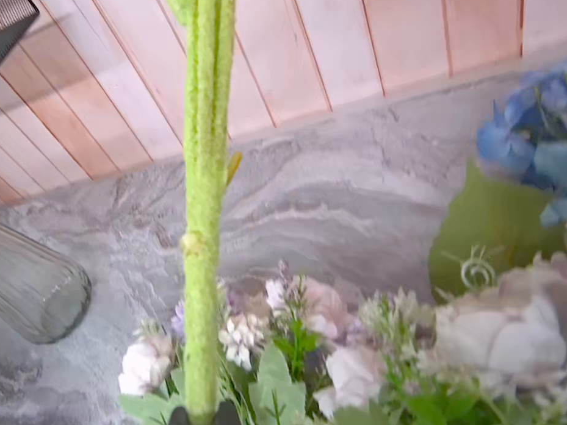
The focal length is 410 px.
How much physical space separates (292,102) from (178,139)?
191 mm

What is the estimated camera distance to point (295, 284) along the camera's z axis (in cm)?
29.0

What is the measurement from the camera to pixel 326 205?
455 millimetres

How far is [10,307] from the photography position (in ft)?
1.380

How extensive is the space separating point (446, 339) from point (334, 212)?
25.7cm

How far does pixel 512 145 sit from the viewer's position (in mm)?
338

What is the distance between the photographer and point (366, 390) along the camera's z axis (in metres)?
0.244

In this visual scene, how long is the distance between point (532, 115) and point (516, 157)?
28mm

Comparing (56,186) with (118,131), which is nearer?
(118,131)

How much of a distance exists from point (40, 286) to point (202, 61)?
45.6 centimetres

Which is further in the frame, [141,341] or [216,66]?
[141,341]

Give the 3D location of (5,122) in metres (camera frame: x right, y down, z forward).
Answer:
(-0.485, -0.146, 0.630)

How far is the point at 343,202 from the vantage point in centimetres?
44.8

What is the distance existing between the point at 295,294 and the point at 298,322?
0.017 m

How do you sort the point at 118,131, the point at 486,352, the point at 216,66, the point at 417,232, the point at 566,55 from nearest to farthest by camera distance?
the point at 216,66
the point at 486,352
the point at 417,232
the point at 566,55
the point at 118,131

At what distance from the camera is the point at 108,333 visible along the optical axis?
459 millimetres

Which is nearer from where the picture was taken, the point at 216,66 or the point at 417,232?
the point at 216,66

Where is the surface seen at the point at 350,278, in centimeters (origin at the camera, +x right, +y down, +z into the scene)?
(5.6, 5.6, 39.6)

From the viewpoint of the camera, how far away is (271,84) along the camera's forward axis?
53.2cm

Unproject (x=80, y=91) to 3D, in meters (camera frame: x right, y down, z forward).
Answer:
(-0.310, -0.172, 0.571)

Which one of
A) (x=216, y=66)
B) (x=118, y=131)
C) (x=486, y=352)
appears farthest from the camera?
(x=118, y=131)

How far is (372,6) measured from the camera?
1.486 ft
